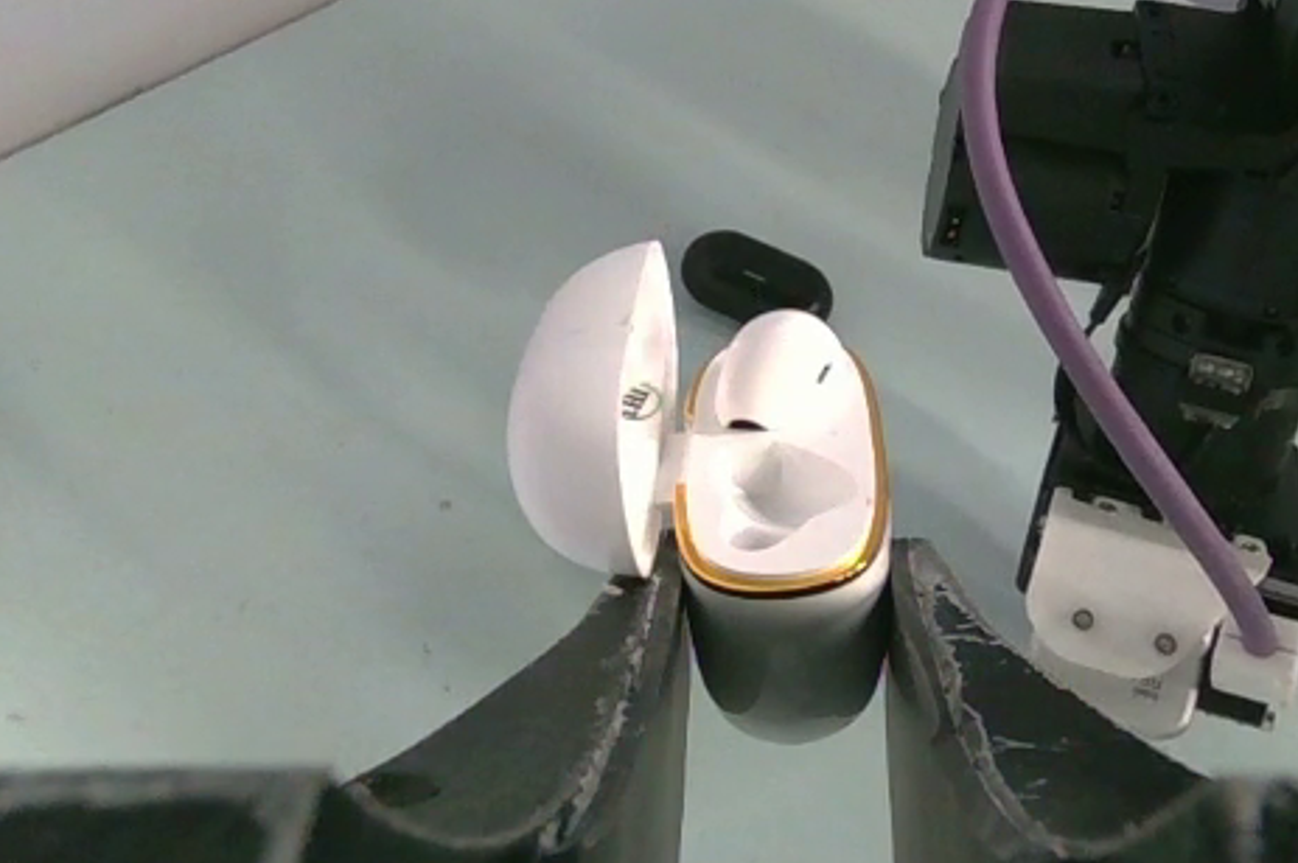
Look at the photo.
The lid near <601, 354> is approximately 18 millimeters in width.
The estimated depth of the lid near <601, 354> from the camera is 131 millimeters.
